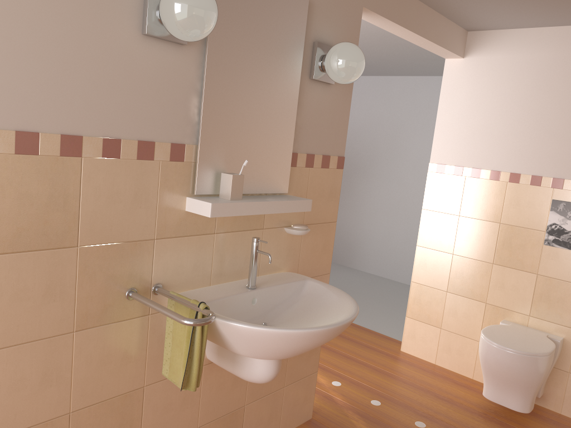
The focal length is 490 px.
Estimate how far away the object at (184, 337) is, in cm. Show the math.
Opposite edges: (189, 298), (182, 390)
Actual size ≈ 30.5 cm
Size in the image = √((189 - 182)² + (390 - 298)²) = 92 px
Depth = focal length · actual size / size in the image = 490 · 30.5 / 92 = 162.4 cm
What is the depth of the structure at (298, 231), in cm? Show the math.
Opposite edges: (284, 228), (310, 230)
Actual size ≈ 11.5 cm
Size in the image = √((310 - 284)² + (230 - 228)²) = 26 px
Depth = focal length · actual size / size in the image = 490 · 11.5 / 26 = 216.7 cm
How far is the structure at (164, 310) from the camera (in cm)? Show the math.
Opposite edges: (129, 288), (208, 324)
Actual size ≈ 27.5 cm
Size in the image = √((208 - 129)² + (324 - 288)²) = 87 px
Depth = focal length · actual size / size in the image = 490 · 27.5 / 87 = 154.9 cm
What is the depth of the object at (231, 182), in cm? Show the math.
Opposite edges: (246, 159), (240, 200)
Actual size ≈ 14.8 cm
Size in the image = √((246 - 240)² + (200 - 159)²) = 41 px
Depth = focal length · actual size / size in the image = 490 · 14.8 / 41 = 176.9 cm
